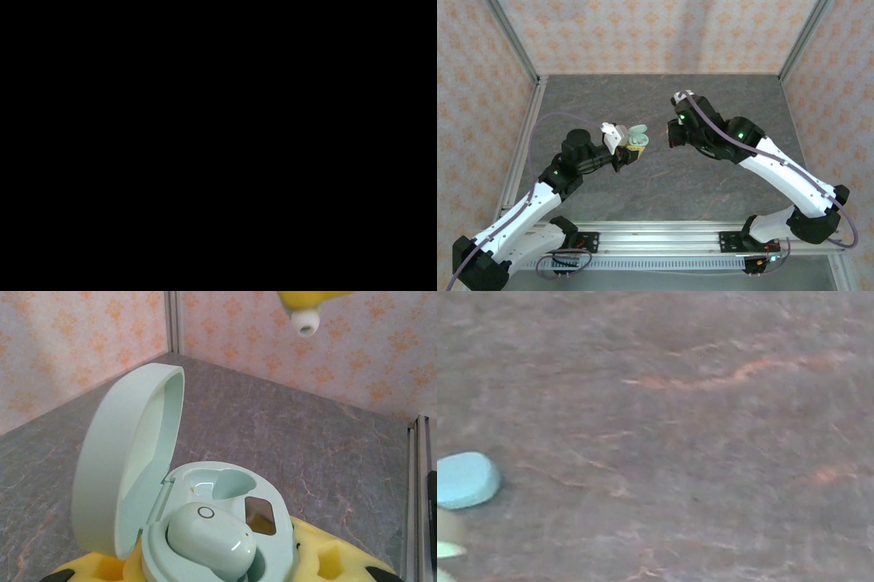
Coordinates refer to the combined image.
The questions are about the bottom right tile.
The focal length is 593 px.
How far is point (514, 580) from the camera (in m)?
0.456
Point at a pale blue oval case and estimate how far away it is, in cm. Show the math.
Pixel: (462, 480)
Edge pixels: (454, 454), (467, 507)
Size in pixels = √((467 - 454)² + (507 - 454)²) = 55 px
Real size ≈ 4.5 cm
Distance = focal length · real size / size in pixels = 593 · 4.5 / 55 = 48.5 cm
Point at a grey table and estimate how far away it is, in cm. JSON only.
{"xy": [826, 419], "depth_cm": 46.0}
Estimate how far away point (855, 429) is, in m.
0.452
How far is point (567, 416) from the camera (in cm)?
50.5
